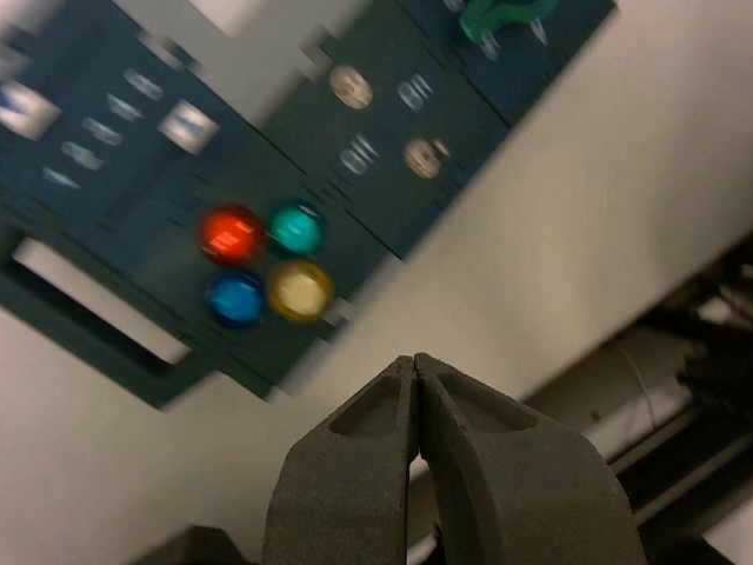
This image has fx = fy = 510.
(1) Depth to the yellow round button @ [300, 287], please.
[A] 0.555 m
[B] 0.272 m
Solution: B
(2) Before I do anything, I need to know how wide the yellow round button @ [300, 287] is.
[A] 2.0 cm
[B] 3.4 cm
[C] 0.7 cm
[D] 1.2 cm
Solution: B
